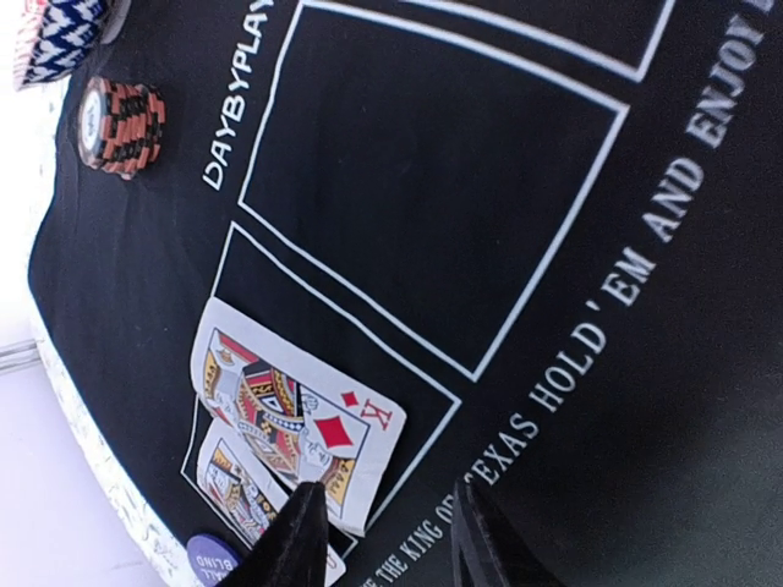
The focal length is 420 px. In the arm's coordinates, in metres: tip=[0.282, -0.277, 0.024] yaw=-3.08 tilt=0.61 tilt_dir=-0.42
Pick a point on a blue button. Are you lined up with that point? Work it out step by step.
Blue button: at (217, 565)
Spot straight below the gripper: (424, 465)
Gap right in the image ≈ -0.115 m
Gap up in the image ≈ -0.111 m
Image right, in the arm's axes = (cos(yaw), sin(yaw)) = (cos(-3.08), sin(-3.08)) = (-0.998, -0.062)
Image up, in the arm's axes = (-sin(yaw), cos(yaw)) = (0.062, -0.998)
Move = gap right × image right + gap up × image up = -0.115 × (-0.998, -0.062) + (-0.111) × (0.062, -0.998) = (0.108, 0.118) m
New position = tip + move = (0.282, -0.277) + (0.108, 0.118) = (0.390, -0.159) m
Distance to move = √(0.108² + 0.118²) = 0.160 m
Lined up (within 0.02 m)? 0.160 ≥ 0.02, so no
